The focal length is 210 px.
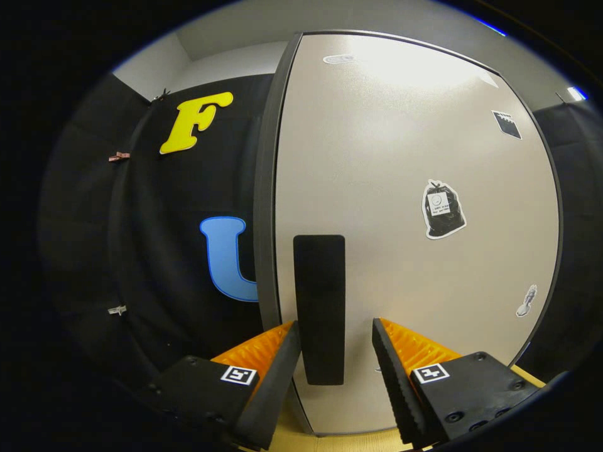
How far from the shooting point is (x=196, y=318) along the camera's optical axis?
1.928ft

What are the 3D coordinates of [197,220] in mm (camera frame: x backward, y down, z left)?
(-604, -25, 336)

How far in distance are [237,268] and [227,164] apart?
14.52 inches

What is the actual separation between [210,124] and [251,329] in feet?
2.660

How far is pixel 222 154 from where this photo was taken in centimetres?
60.4

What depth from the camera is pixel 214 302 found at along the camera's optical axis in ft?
1.945

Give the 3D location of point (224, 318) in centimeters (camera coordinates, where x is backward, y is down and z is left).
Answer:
(-59.0, 34.3, 27.1)

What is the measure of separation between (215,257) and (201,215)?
0.511 ft

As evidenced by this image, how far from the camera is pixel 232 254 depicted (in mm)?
601

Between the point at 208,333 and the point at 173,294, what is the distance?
19.8 cm

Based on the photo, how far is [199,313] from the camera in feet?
1.932

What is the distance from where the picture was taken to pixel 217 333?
0.586 m

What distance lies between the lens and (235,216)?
60.6 centimetres

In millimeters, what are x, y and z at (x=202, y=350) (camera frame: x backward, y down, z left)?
(-584, 531, 414)

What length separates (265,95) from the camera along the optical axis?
600 millimetres

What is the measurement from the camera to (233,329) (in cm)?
58.7

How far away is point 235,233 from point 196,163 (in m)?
0.309

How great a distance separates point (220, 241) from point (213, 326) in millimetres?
341
